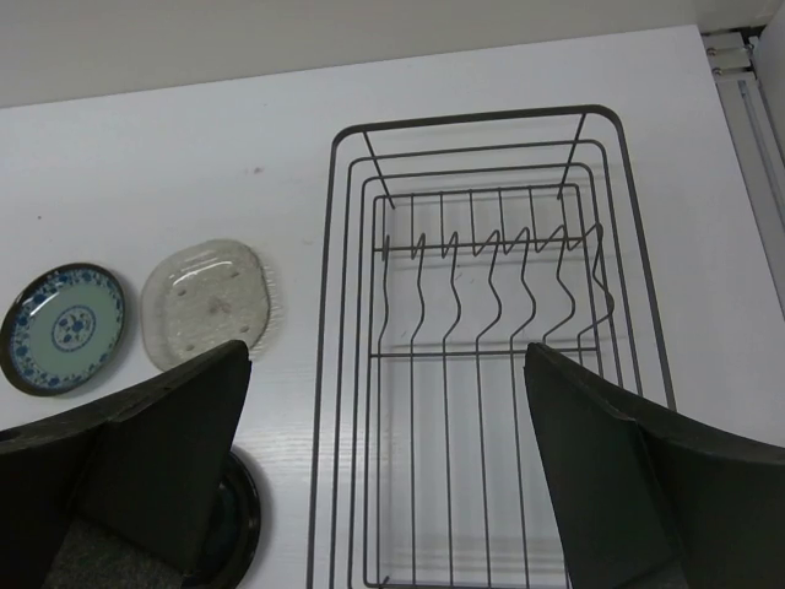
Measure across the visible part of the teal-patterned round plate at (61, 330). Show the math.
Physical size ≈ 15.1 cm
Edge pixels: (10, 382), (114, 278)
Size in the image = sqrt((114 - 10)^2 + (382 - 278)^2) = 147 px
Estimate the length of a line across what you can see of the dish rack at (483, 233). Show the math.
Physical size ≈ 32.3 cm
Edge pixels: (319, 345), (664, 348)
Size in the image = sqrt((664 - 319)^2 + (348 - 345)^2) = 345 px
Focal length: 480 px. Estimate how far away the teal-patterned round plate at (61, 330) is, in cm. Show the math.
Depth = focal length * physical size / size in the image = 480 * 15.1 / 147 = 49.3 cm
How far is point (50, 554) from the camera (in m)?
0.069
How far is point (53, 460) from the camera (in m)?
0.067
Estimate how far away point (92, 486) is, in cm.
7.6
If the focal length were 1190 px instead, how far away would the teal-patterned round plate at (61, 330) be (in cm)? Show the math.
Depth = focal length * physical size / size in the image = 1190 * 15.1 / 147 = 122.2 cm
